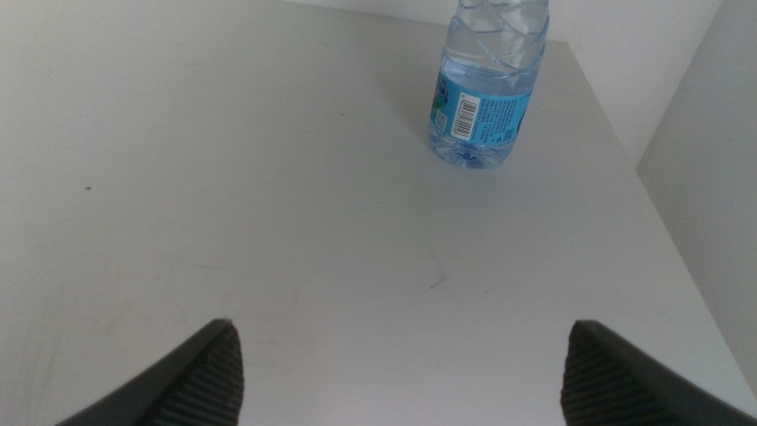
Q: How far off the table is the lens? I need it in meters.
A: 0.230
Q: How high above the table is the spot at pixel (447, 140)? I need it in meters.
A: 0.020
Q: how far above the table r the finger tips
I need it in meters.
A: 0.129
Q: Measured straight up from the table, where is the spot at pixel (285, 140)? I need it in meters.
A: 0.000
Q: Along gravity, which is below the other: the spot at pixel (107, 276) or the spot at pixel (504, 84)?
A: spot at pixel (107, 276)
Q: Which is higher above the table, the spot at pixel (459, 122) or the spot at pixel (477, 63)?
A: spot at pixel (477, 63)
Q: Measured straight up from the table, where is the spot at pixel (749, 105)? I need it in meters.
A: 0.026
